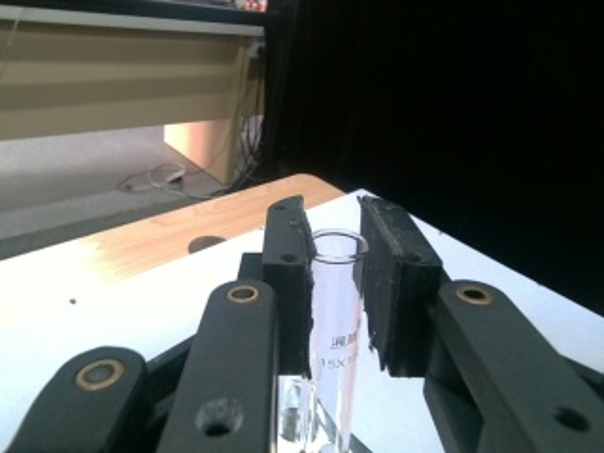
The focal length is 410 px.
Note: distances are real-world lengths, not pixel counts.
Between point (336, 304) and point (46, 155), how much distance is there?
2.184 meters

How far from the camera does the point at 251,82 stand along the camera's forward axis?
169.9 centimetres

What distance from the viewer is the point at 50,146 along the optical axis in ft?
6.456

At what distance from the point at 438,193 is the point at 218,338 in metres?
1.201

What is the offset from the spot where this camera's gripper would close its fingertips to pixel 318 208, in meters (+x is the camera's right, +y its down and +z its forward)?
(0.013, -0.030, 0.400)

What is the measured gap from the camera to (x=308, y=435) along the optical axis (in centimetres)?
9.5

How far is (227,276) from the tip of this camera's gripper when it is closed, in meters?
0.271

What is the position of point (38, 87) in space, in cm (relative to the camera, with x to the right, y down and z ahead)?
(-82.3, -43.3, 124.8)

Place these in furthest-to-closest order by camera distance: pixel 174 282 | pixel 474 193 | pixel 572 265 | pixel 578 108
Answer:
1. pixel 474 193
2. pixel 572 265
3. pixel 578 108
4. pixel 174 282

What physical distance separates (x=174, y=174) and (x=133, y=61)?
63.9 centimetres

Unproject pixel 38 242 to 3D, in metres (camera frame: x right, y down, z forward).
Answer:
(-0.902, 0.055, 1.369)

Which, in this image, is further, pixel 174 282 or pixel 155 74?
pixel 155 74

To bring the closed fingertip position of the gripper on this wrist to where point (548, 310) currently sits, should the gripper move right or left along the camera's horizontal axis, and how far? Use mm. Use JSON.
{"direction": "right", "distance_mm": 245}

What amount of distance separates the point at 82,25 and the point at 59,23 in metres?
0.064

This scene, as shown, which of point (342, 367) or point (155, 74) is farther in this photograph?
point (155, 74)

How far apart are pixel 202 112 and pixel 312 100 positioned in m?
0.572

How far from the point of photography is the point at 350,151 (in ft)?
4.545

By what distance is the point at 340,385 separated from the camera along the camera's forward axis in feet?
0.321

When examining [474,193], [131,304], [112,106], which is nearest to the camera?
[131,304]

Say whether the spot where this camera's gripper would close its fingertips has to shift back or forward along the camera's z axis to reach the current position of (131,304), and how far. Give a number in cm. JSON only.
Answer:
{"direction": "forward", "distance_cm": 20.6}

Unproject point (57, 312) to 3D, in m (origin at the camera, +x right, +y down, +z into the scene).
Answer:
(-0.183, 0.064, 0.299)

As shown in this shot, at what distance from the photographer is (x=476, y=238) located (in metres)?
1.135

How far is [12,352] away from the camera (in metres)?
0.264

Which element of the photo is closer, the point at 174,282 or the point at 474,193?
the point at 174,282

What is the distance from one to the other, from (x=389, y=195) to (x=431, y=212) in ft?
0.491

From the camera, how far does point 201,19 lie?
113.0 centimetres

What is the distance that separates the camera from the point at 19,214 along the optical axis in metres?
1.473
